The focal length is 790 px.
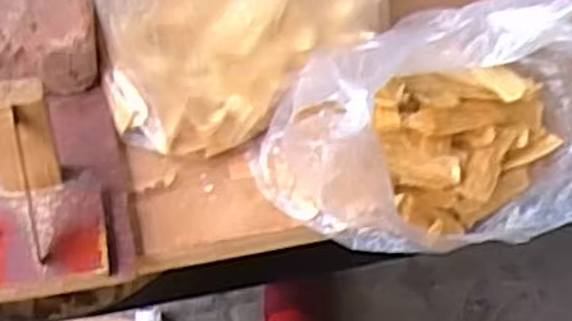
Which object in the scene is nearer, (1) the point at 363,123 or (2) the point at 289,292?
(1) the point at 363,123

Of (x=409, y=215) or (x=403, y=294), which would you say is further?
(x=403, y=294)

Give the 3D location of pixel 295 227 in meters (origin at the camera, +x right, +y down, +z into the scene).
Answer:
(0.006, 0.046, 0.545)

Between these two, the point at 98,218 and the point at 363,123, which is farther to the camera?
the point at 98,218

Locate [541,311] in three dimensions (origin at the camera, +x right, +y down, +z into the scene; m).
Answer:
(0.317, 0.190, 1.051)

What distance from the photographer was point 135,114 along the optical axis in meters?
0.544

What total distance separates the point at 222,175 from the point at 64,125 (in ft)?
0.394

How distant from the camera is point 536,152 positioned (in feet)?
1.865

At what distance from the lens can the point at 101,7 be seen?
554mm

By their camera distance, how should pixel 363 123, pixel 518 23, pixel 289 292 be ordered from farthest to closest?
pixel 289 292 > pixel 518 23 > pixel 363 123

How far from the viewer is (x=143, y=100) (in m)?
0.547

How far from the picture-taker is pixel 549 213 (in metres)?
0.527

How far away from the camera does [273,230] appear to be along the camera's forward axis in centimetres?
54.2

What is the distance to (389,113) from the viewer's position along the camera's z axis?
0.541 m

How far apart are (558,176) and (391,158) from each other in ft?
0.354

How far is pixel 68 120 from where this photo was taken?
561 millimetres

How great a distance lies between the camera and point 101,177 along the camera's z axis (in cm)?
53.3

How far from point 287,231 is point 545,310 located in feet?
2.031

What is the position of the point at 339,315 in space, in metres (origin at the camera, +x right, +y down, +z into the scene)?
(0.066, 0.196, 1.023)

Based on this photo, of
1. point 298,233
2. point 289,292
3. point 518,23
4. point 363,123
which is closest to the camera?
point 363,123

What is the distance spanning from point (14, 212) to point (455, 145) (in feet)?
0.973

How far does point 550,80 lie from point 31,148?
13.95 inches

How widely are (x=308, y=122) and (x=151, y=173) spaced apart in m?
0.143
